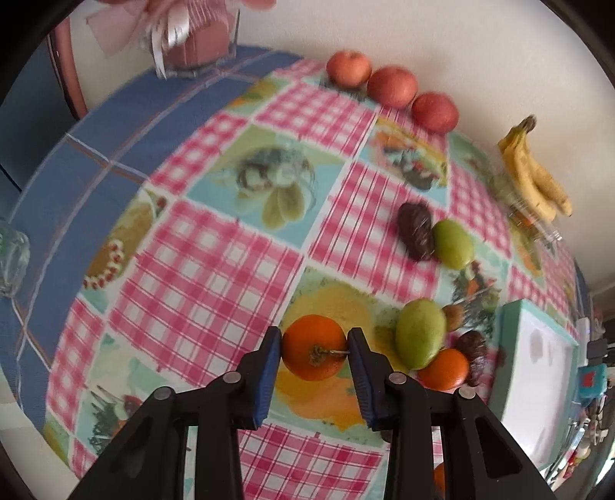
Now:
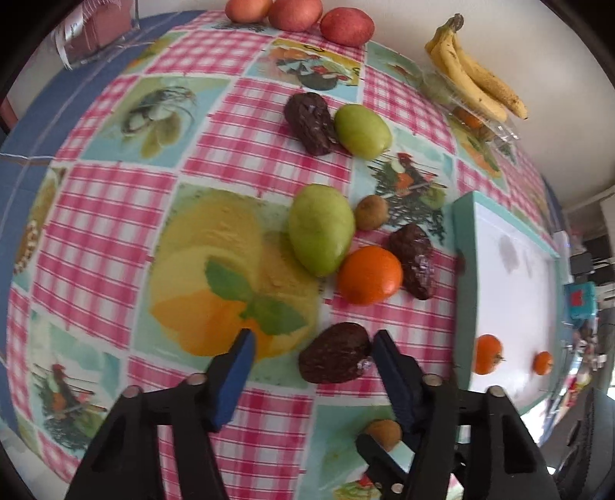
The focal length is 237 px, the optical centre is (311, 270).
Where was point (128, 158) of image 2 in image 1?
[248, 219]
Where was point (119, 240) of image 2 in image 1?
[240, 305]
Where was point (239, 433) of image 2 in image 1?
[320, 478]
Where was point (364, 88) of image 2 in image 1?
[451, 190]
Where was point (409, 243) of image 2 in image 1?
[475, 347]
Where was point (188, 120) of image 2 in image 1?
[310, 198]
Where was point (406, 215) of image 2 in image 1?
[471, 317]
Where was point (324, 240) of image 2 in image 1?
[426, 345]
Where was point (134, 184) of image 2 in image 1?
[256, 251]
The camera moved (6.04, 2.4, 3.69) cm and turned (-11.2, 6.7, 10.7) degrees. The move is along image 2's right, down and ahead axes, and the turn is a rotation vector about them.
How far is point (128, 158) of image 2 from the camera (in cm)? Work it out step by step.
In image 1: (248, 219)
Lens distortion: too large to triangulate
Estimated depth ~ 12.4 cm
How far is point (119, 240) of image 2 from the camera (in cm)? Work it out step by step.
In image 1: (240, 305)
Lens distortion: too large to triangulate
Estimated depth ~ 11.6 cm
